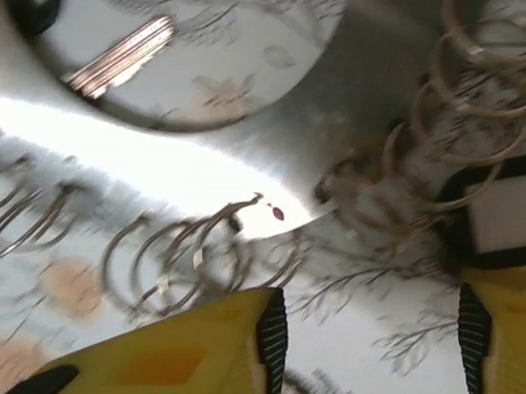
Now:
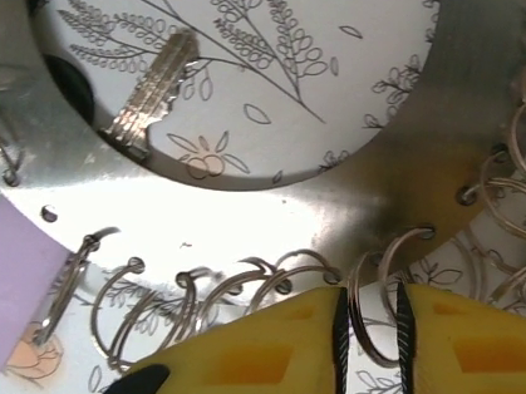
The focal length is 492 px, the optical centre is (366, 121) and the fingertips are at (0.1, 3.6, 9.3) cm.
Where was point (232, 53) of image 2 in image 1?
out of view
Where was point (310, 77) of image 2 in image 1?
[331, 17]
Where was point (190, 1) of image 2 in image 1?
out of view
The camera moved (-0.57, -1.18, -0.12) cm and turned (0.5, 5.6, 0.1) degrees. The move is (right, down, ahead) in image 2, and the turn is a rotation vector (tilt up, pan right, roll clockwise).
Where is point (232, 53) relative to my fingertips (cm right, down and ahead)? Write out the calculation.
Same point in image 1: out of view, so can't triangulate
Depth ≈ 10.5 cm
Right of the camera = (x - centre x) * depth / focal length = (232 - 366) * 10.5 / 492 = -2.9 cm
Down from the camera = (y - centre y) * depth / focal length = (53 - 121) * 10.5 / 492 = -1.5 cm
Offset = (right, down, depth) - fingertips = (-2.9, -1.5, 10.5) - (0.1, 3.6, 9.3) = (-3.0, -5.1, 1.2) cm
Between the fingers? no
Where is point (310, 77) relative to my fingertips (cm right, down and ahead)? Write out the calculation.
Same point in image 1: (331, 17)
Lens distortion: small
With the camera's turn undone = (331, 17) rotated by (-0.5, -5.6, -0.1) degrees = (282, 20)
Disparity in y = 20 - 77 = -57 px
Pixels from centre = 20 - 121 = -101 px
Depth = (focal length * move down - pixels from centre * move ahead) / disparity = (492 * (-1.18) - (-101) * (-0.12)) / (-57) = (-580.56 - 12.12) / (-57) = -592.68 / (-57) = 10.4 cm
Right of the camera = (x - centre x) * depth / focal length = (310 - 366) * 10.4 / 492 = -1.2 cm
Down from the camera = (y - centre y) * depth / focal length = (77 - 121) * 10.4 / 492 = -0.9 cm
Offset = (right, down, depth) - fingertips = (-1.2, -0.9, 10.4) - (0.1, 3.6, 9.3) = (-1.3, -4.5, 1.1) cm
Between the fingers? no
